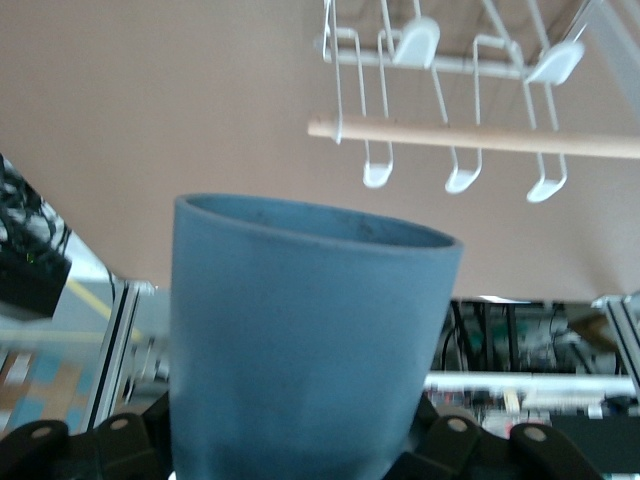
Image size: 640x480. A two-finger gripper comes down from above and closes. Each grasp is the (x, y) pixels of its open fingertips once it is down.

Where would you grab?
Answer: [[496, 62], [589, 3]]

